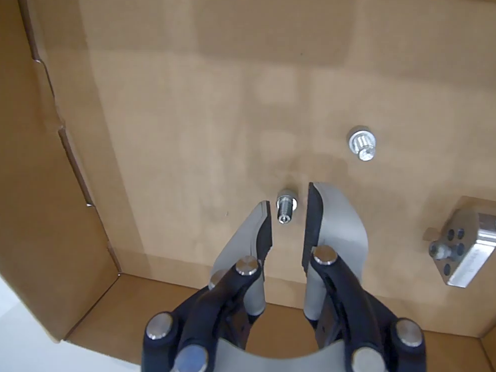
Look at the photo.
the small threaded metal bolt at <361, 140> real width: 1.2 cm
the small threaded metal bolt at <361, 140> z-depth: 10.9 cm
